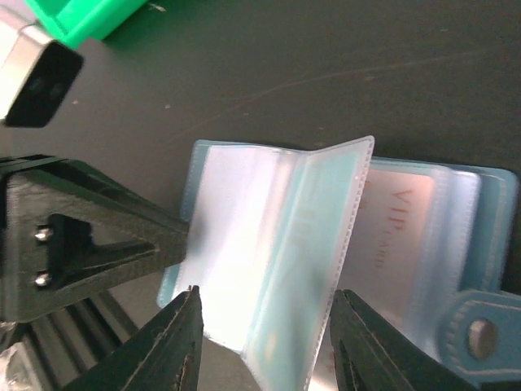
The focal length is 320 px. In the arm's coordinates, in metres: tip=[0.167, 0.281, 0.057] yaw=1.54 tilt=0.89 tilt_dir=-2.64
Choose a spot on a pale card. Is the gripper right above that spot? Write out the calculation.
Pale card: at (391, 236)
Where the gripper would land: (330, 302)
Offset right in the image ≈ 0.030 m
Offset up in the image ≈ 0.024 m
Image right, in the arm's axes = (cos(yaw), sin(yaw)) = (cos(1.54), sin(1.54)) = (0.031, 1.000)
Image up, in the arm's axes = (-sin(yaw), cos(yaw)) = (-1.000, 0.031)
Move = offset right · image right + offset up · image up = 0.030 · (0.031, 1.000) + 0.024 · (-1.000, 0.031) = (-0.023, 0.031) m
New position = tip + move = (0.167, 0.281) + (-0.023, 0.031) = (0.144, 0.312) m
Distance to move = √((-0.023)² + 0.031²) = 0.039 m
Lined up (within 0.02 m)? 0.039 ≥ 0.02, so no
